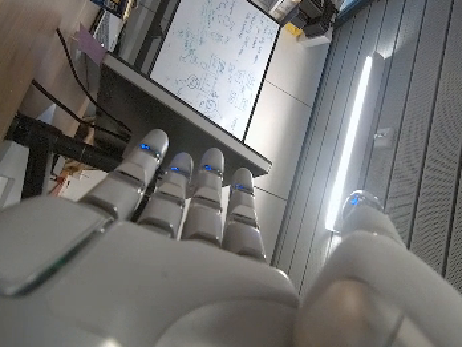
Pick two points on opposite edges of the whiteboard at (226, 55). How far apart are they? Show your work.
True size ≈ 73.0 cm
Edge pixels: (169, 32), (264, 71)
Size in the image = √((264 - 169)² + (71 - 32)²) = 103 px
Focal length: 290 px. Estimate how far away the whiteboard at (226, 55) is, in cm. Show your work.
Depth = focal length · true size / size in the image = 290 · 73.0 / 103 = 205.5 cm
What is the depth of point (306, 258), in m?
2.167
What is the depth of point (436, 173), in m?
1.523
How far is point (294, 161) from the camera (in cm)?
266.9
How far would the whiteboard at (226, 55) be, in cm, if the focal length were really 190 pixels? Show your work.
Depth = focal length · true size / size in the image = 190 · 73.0 / 103 = 134.7 cm
